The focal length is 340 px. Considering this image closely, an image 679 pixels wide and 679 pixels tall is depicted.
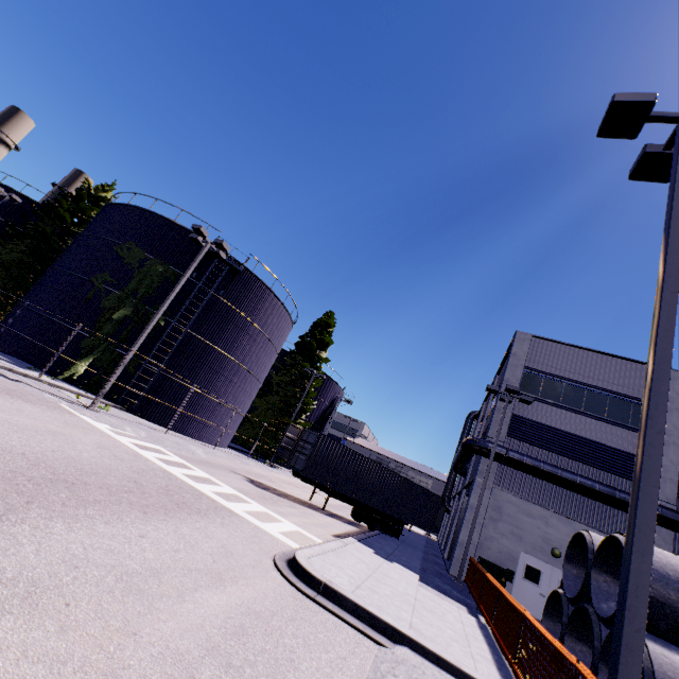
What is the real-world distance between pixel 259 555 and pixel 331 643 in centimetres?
283

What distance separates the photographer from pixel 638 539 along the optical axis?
3527 mm

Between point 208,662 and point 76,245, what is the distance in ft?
92.1

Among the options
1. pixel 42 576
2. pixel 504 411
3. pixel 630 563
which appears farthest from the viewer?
pixel 504 411

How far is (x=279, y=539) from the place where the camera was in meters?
9.53

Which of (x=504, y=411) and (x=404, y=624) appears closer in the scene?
(x=404, y=624)

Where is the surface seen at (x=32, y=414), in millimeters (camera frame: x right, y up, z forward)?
(-9160, -2231, 10125)

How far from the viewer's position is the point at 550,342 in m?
22.1

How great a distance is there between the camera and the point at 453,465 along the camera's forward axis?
2731cm

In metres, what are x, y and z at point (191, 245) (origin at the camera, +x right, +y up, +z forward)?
(-10.18, 6.46, 23.36)

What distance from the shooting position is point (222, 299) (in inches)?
943

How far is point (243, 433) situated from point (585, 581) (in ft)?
98.7

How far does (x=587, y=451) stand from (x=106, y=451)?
22700 mm

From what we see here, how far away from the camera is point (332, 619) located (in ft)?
20.0

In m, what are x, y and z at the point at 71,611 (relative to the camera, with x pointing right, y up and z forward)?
(-2.68, -2.72, 3.39)

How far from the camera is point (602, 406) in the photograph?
1986 cm

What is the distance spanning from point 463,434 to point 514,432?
76.5 feet

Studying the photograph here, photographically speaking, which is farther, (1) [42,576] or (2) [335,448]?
(2) [335,448]

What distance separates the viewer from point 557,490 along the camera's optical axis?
18.4 meters

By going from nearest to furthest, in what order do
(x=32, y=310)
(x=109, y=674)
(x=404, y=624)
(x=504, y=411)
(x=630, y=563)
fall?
(x=109, y=674)
(x=630, y=563)
(x=404, y=624)
(x=504, y=411)
(x=32, y=310)

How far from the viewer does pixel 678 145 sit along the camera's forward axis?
5.64 m

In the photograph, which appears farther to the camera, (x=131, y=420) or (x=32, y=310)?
(x=32, y=310)

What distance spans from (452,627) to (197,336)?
67.3 feet
